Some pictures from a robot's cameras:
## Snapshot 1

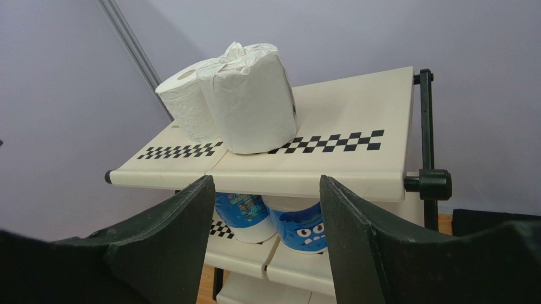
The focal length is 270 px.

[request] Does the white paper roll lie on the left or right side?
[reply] left
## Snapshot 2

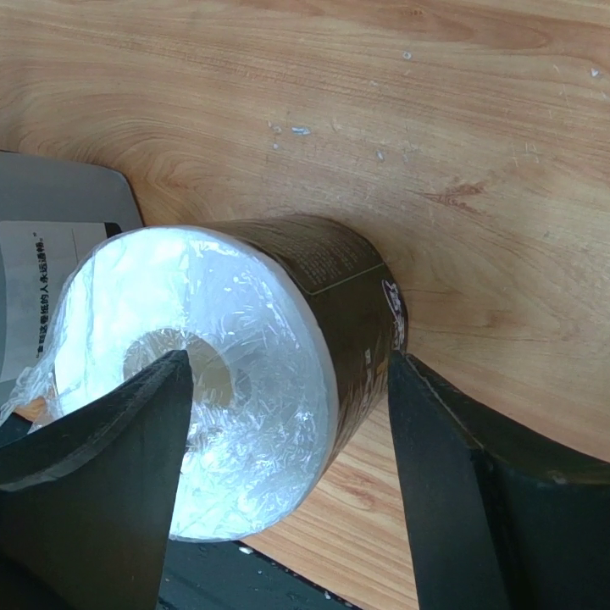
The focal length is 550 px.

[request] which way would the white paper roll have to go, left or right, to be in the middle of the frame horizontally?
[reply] right
